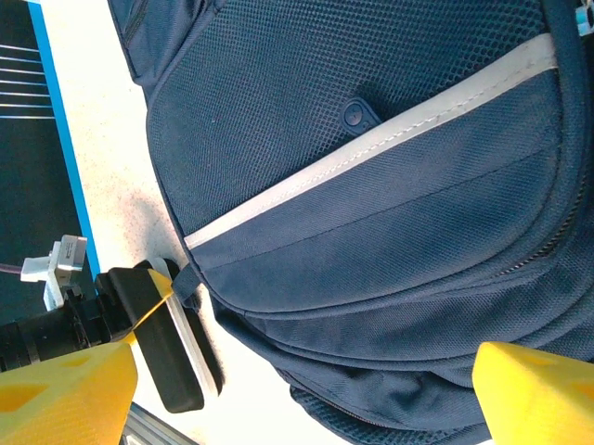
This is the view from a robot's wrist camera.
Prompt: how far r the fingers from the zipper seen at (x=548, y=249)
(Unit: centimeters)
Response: 8.6 centimeters.

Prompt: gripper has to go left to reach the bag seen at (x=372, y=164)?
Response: Nope.

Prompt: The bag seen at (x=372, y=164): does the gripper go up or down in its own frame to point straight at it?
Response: Up.

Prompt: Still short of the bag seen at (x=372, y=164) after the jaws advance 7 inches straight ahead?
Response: Nope.

